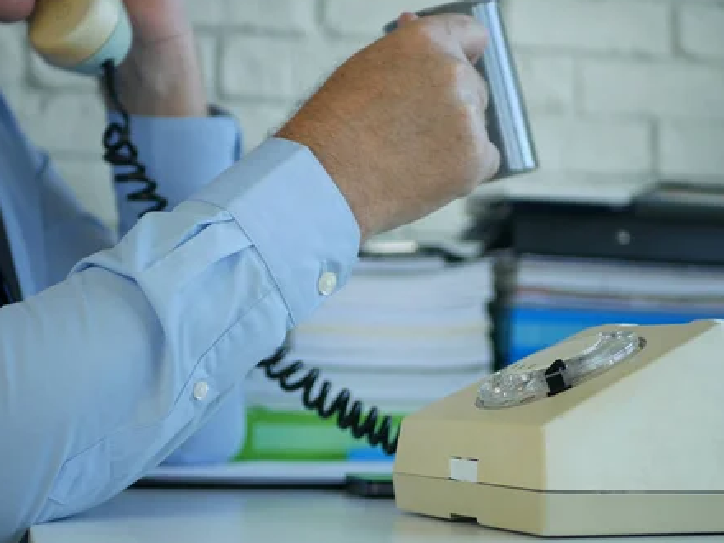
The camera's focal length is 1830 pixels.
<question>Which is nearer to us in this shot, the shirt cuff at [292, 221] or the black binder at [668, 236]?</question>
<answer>shirt cuff</answer>
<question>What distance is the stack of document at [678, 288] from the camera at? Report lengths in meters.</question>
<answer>1.50</answer>
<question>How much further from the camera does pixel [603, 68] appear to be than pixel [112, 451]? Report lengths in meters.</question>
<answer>0.61</answer>
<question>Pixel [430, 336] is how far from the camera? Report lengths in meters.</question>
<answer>1.46</answer>
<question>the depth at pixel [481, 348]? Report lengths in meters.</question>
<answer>1.46</answer>
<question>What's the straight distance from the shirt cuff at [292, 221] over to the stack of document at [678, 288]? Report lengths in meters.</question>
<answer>0.50</answer>
